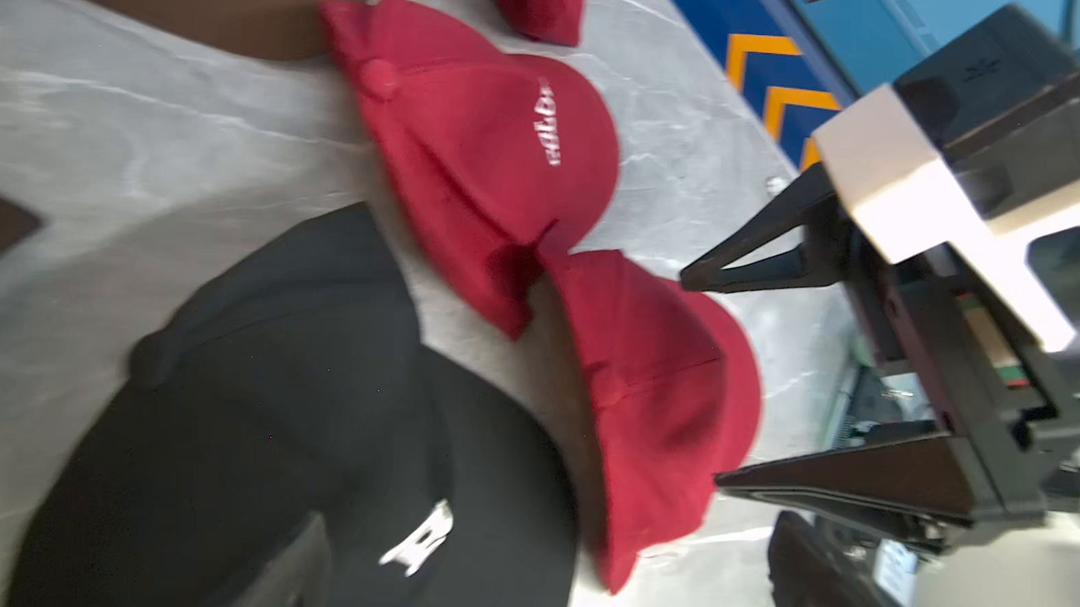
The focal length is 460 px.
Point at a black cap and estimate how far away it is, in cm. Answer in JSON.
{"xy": [289, 423], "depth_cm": 14.3}
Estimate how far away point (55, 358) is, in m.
0.19
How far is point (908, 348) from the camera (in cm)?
16.1
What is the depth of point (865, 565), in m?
0.39
